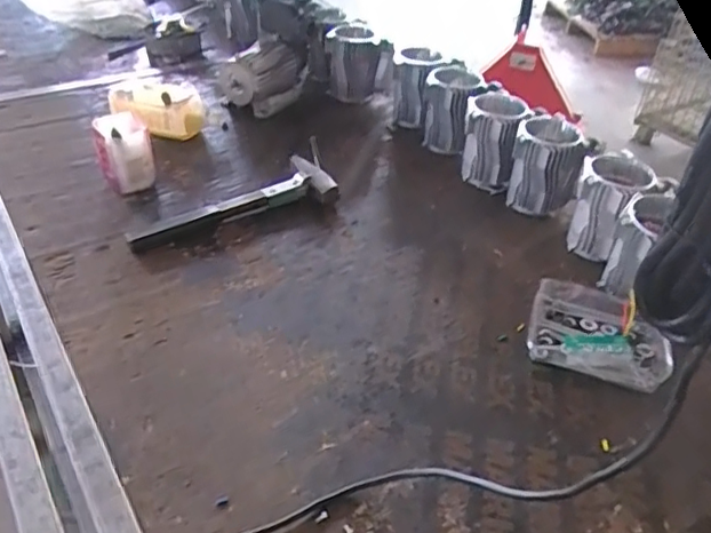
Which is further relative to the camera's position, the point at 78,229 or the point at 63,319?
the point at 78,229

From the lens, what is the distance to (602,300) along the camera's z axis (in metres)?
0.907

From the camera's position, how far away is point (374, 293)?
0.914m

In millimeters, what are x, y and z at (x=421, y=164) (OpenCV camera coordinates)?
(120, -187, 1189)

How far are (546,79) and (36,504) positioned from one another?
7.715ft

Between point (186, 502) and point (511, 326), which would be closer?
point (186, 502)

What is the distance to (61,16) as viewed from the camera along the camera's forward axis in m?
1.527

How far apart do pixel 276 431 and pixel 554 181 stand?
0.584 metres

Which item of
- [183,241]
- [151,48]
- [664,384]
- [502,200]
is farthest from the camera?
[151,48]

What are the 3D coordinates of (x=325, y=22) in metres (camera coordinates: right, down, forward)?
(-0.062, -0.498, 1.329)

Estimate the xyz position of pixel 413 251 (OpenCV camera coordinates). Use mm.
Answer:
(90, -24, 1012)

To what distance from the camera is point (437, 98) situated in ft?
3.813

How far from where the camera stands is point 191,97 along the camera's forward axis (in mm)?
1167

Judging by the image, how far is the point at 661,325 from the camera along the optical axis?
39.8 cm

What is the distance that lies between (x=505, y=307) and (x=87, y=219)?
25.51 inches

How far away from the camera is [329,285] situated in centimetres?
92.4

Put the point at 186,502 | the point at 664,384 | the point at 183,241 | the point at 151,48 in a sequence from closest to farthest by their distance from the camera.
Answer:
1. the point at 186,502
2. the point at 664,384
3. the point at 183,241
4. the point at 151,48

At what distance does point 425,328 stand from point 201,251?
35.6cm

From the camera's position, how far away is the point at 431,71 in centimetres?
118.6

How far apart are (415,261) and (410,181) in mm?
215

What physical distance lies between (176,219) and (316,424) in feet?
1.467

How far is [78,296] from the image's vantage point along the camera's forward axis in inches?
34.57

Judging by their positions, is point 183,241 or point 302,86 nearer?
point 183,241
